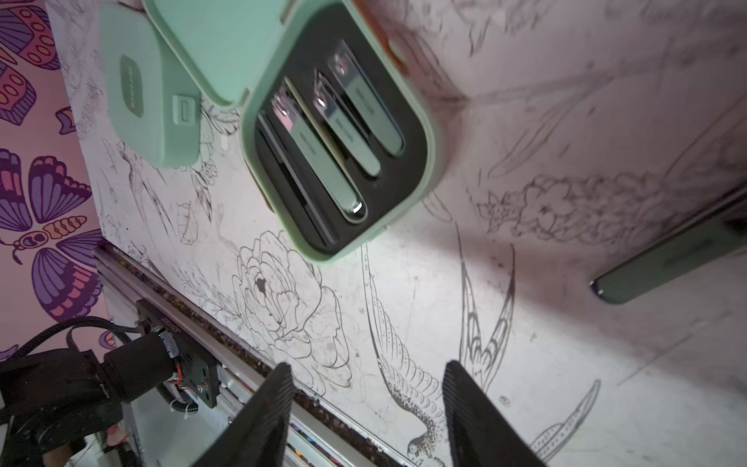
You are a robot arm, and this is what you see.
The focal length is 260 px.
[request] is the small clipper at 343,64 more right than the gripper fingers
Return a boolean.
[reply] False
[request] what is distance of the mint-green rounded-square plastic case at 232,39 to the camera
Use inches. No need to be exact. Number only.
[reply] 6
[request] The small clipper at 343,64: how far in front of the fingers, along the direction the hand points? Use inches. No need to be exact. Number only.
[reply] 3
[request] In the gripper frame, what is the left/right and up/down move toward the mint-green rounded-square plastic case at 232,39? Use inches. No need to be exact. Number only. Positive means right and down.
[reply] -3, -4
